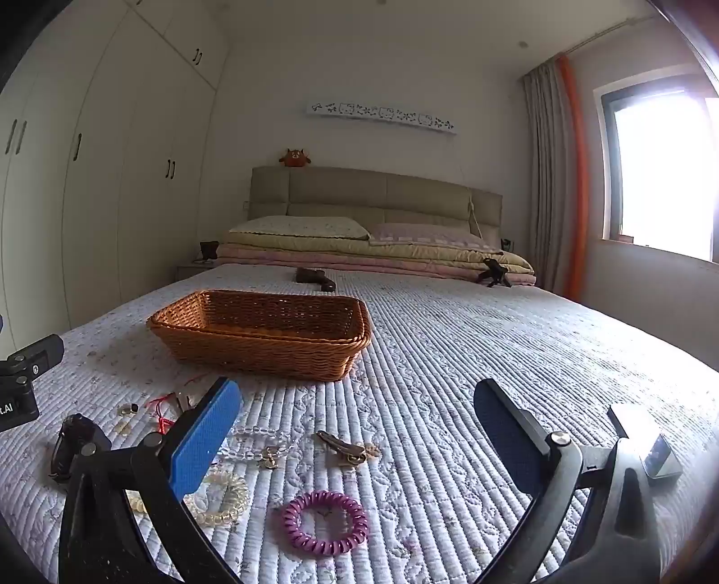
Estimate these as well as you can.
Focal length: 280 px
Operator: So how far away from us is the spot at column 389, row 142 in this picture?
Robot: 1.88 metres.
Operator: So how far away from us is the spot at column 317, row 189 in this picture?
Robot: 1.79 metres.
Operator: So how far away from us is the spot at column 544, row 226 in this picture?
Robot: 1.87 metres.
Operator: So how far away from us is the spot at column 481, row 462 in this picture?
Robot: 0.19 metres.
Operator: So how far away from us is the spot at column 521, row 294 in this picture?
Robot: 1.08 metres.
